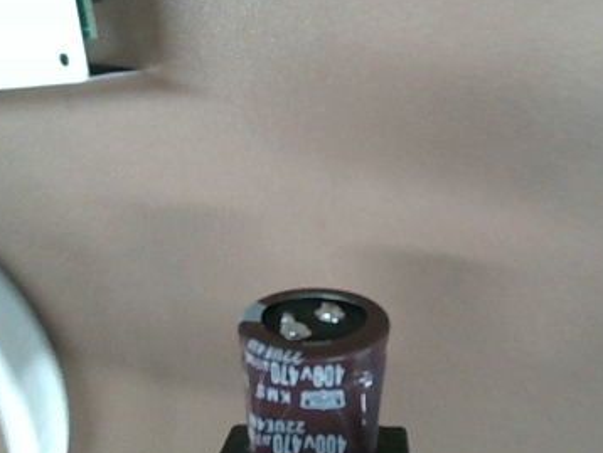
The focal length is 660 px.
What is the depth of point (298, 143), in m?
0.19
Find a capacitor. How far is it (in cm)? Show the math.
Position in the image: (312, 342)
Edges: (251, 446), (376, 446)
Apparent span = 376 - 251 = 125 px
True span ≈ 2.4 cm
Distance = focal length × true span / apparent span = 660 × 2.4 / 125 = 12.7 cm
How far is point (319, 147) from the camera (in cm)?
19.1
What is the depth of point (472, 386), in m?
0.21
